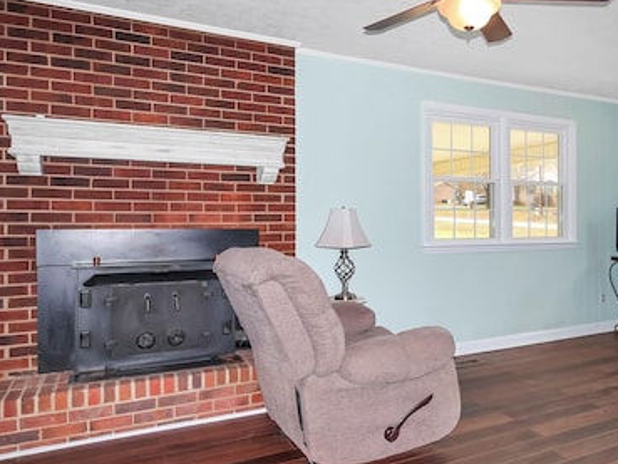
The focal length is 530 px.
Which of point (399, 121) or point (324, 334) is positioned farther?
point (399, 121)

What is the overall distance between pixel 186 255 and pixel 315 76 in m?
1.69

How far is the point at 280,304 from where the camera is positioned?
2228 millimetres

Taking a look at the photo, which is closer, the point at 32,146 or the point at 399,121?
the point at 32,146

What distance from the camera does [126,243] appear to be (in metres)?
3.58

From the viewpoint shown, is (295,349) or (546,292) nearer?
(295,349)

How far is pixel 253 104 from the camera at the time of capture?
395cm

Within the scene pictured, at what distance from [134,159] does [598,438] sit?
3.22 meters

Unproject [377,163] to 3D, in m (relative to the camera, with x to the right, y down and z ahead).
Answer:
(0.58, -0.56, 4.35)

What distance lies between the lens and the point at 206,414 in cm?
325

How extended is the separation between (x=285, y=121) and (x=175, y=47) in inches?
34.1

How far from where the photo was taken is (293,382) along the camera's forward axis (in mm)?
2381

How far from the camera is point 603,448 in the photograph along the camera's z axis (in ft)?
8.22

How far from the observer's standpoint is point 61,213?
11.4 ft

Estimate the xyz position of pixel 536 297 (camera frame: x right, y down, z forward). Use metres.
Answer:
(2.27, 0.65, 4.97)

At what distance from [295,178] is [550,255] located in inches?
110

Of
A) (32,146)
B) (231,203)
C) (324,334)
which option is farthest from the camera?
(231,203)

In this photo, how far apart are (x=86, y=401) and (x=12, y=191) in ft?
4.32

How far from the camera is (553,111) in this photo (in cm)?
512

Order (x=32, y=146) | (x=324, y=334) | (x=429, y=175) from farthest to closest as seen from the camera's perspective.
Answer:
(x=429, y=175), (x=32, y=146), (x=324, y=334)

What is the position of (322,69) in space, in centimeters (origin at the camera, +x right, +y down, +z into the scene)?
(12, -125, 420)

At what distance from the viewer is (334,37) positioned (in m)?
3.86

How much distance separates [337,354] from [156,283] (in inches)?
61.2
